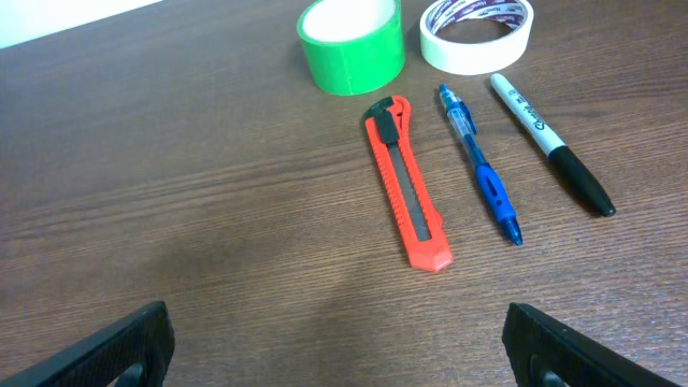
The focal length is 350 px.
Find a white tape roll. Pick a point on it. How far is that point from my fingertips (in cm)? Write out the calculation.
Where the fingertips would meet: pixel (340, 320), depth ≈ 9.5 cm
White tape roll: pixel (459, 58), depth ≈ 28.4 cm
Ahead = object depth - fingertip depth = 28.4 - 9.5 = 18.9 cm
Right of the fingertips ≈ 9.7 cm
Down from the fingertips ≈ -14.4 cm
Straight-line distance = √(ahead² + right² + down²) = √(18.9² + 9.7² + (-14.4)²) = 25.7 cm
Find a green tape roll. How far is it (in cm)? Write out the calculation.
Pixel: (359, 52)
Edge pixels: (303, 47), (403, 47)
Apparent size = 403 - 303 = 100 px
Actual size ≈ 8.4 cm
Distance = focal length × actual size / apparent size = 350 × 8.4 / 100 = 29.4 cm
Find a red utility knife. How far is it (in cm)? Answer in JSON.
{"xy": [388, 116], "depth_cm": 26.7}
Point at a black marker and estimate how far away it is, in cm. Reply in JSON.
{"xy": [564, 161], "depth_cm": 21.5}
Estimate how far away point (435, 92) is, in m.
0.29
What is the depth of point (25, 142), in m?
0.39
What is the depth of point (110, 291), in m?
0.25
